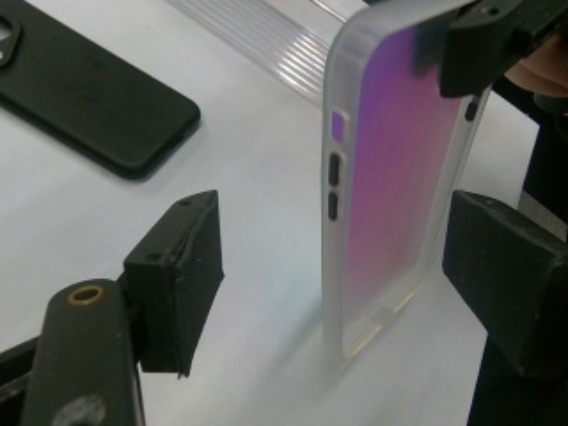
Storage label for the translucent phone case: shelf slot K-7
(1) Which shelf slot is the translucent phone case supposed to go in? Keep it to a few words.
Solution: Shelf slot K-7
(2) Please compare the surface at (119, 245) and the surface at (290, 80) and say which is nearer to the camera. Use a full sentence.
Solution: Between the surface at (119, 245) and the surface at (290, 80), the one closer to the camera is the surface at (119, 245).
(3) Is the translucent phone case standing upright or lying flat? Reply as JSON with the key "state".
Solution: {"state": "upright"}
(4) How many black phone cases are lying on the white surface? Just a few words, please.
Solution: Just one
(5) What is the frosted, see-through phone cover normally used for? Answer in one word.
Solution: Protection
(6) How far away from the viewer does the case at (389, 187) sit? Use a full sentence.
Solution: Relative to the camera, the case at (389, 187) sits at a depth of 13.2 cm.
